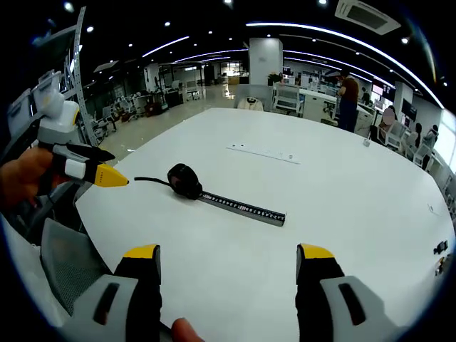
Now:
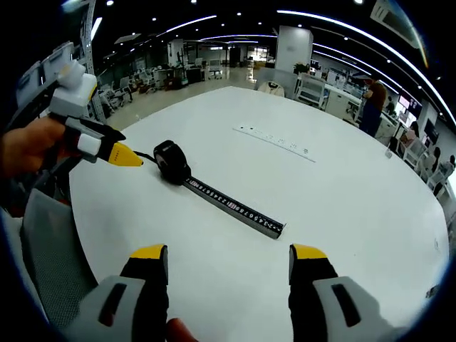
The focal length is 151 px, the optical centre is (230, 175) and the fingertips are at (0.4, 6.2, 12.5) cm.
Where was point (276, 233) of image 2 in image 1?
[280, 222]
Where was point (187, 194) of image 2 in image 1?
[202, 205]
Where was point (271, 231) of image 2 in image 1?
[276, 221]
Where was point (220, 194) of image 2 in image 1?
[230, 200]
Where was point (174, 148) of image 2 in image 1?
[187, 170]
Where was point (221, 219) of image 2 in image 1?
[232, 220]
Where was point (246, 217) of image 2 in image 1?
[255, 214]
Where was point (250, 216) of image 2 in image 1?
[258, 212]
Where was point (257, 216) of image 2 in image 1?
[263, 211]
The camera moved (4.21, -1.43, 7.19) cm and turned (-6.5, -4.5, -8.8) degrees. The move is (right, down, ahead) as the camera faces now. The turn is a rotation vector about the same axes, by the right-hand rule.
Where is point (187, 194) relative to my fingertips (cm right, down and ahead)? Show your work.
In image 1: (202, 205)
Lens distortion: small
Corrected for the turn = (202, 205) rotated by (6.5, 4.5, 8.8) degrees = (212, 184)
Parallax in x = 212 - 187 = 25 px
Pixels from centre = 212 - 230 = -18 px
Depth = (focal length · move right - pixels from centre · move ahead) / parallax = (151 · 4.21 - (-18) · 7.19) / 25 = (635.71 - (-129.42)) / 25 = 765.13 / 25 = 30.6 cm
Right of the camera ≈ -9.0 cm
Down from the camera ≈ 3.8 cm
From the fingertips = (right, down, depth) - fingertips = (-9.0, 3.8, 30.6) - (0.4, 6.2, 12.5) = (-9.4, -2.4, 18.1) cm
Is that point where the fingertips would close? no
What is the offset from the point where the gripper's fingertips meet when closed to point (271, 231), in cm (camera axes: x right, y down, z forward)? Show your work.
In image 1: (276, 221)
Lens distortion: small
Corrected for the turn = (276, 221) rotated by (6.5, 4.5, 8.8) degrees = (281, 211)
Parallax in y = 211 - 231 = -20 px
Pixels from centre = 211 - 175 = 36 px
Depth = (focal length · move down - pixels from centre · move ahead) / parallax = (151 · (-1.43) - 36 · 7.19) / (-20) = (-215.93 - 258.84) / (-20) = -474.77 / (-20) = 23.7 cm
Right of the camera ≈ 6.9 cm
Down from the camera ≈ 9.4 cm
From the fingertips = (right, down, depth) - fingertips = (6.9, 9.4, 23.7) - (0.4, 6.2, 12.5) = (6.5, 3.2, 11.2) cm
Is that point where the fingertips would close? no
